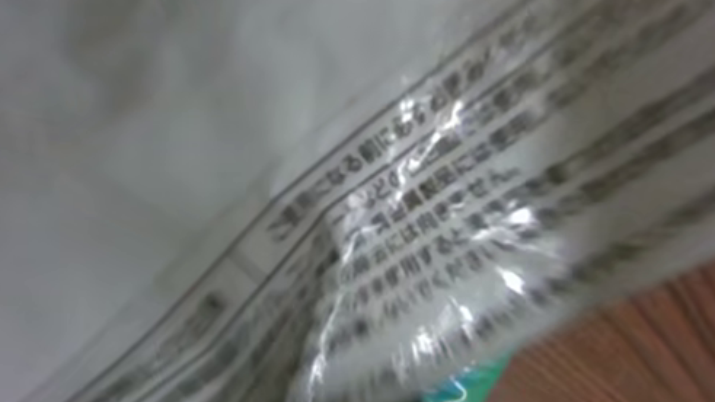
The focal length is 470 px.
- farther from viewpoint the spot at [511, 396] vs the spot at [361, 69]: the spot at [511, 396]
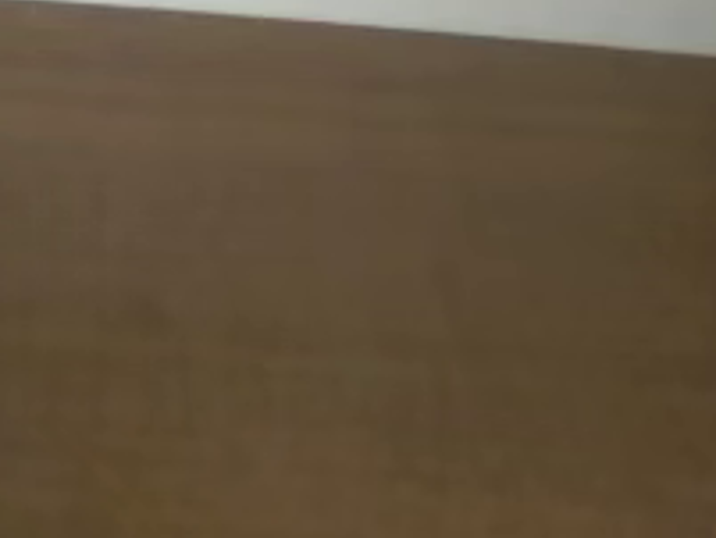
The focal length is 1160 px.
- farther from viewpoint the spot at [51, 472] vs the spot at [504, 286]: the spot at [504, 286]
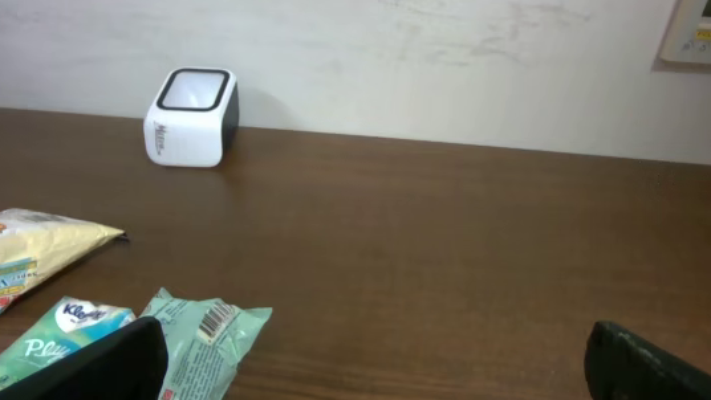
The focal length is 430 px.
- farther from viewpoint the spot at [699, 272] vs the spot at [43, 245]: the spot at [699, 272]
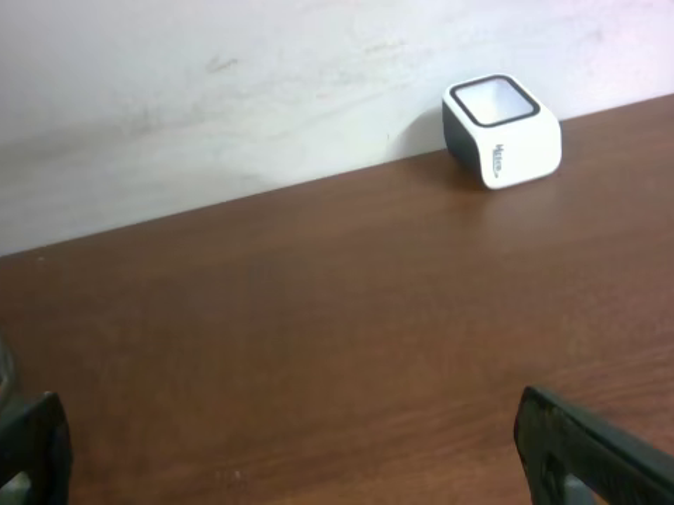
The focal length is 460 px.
- farther from viewpoint the spot at [624, 256] vs the spot at [124, 286]: the spot at [124, 286]
